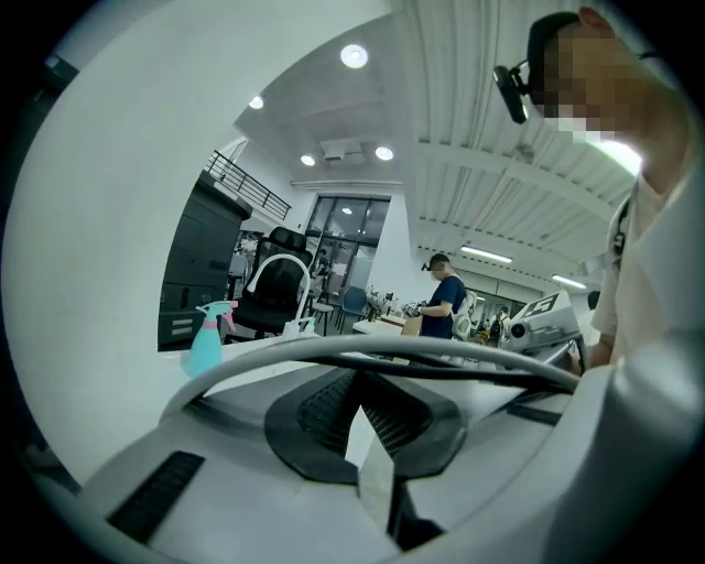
I want to know how far the spray bottle near (205, 339) is from the spot at (367, 205). A rough figure will do.
661cm

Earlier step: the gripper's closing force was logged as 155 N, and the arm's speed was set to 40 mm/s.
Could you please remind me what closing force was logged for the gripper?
The gripper's closing force was logged as 155 N.

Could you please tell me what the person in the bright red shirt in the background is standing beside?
The shirt is dark blue; they're beside a table.

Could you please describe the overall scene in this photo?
This is a wide fisheye view of a bright indoor workspace with white walls, round ceiling lights and a ribbed ceiling. A grey and black device with a cable arching over it fills the foreground, and a person wearing a cap with a device attached stands close by on the right. Further back there are chairs, a cluttered table and another person in a dark blue shirt.

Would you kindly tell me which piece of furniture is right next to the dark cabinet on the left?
A black office chair is next to the dark cabinet.

